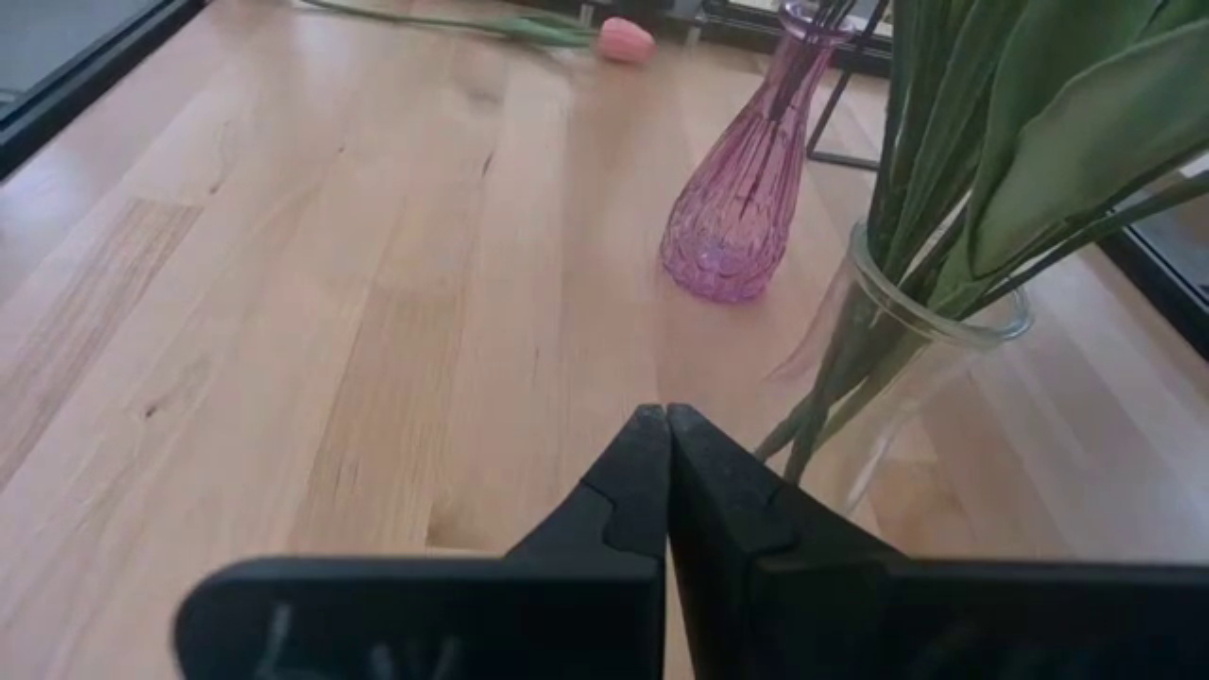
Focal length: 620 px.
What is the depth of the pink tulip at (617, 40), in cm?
51.9
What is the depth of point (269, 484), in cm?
22.4
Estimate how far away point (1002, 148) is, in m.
0.102
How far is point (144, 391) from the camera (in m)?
0.238
